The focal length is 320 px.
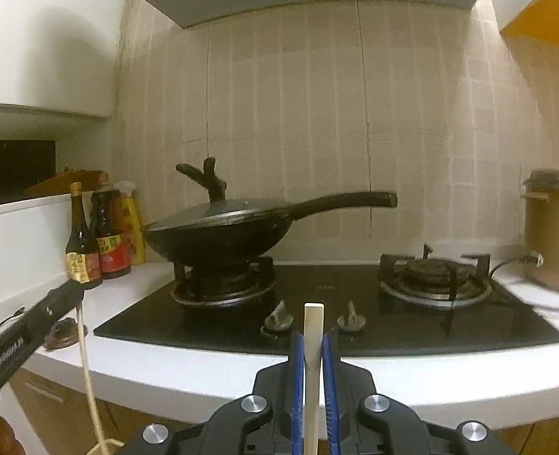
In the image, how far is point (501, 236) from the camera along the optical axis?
731 millimetres

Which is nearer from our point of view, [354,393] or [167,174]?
[354,393]

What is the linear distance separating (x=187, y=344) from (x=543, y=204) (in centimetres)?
69.7

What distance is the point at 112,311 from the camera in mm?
544

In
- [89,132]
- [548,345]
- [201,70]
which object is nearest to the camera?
[548,345]

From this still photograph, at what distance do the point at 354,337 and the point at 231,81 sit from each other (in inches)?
30.53

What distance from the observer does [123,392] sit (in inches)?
12.86

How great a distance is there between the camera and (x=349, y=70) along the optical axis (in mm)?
773

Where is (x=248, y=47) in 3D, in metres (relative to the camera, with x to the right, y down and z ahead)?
(-0.103, -0.535, 0.824)

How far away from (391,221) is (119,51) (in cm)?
109.9

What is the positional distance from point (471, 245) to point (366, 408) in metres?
0.852

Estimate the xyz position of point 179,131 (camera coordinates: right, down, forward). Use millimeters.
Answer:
(-308, -297, 905)

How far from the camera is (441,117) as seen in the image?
734 mm

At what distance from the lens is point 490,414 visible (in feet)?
0.742

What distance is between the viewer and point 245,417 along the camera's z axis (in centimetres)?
7.2

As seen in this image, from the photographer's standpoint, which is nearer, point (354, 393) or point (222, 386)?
point (354, 393)

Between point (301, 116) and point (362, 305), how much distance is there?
1.801ft

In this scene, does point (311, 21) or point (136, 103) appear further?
point (136, 103)

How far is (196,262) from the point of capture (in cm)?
55.6

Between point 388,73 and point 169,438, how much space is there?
894mm

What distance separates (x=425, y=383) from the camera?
0.274 m

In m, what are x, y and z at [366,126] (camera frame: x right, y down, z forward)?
(0.223, -0.272, 0.785)

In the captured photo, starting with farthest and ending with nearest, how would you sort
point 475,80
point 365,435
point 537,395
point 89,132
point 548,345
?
1. point 89,132
2. point 475,80
3. point 548,345
4. point 537,395
5. point 365,435
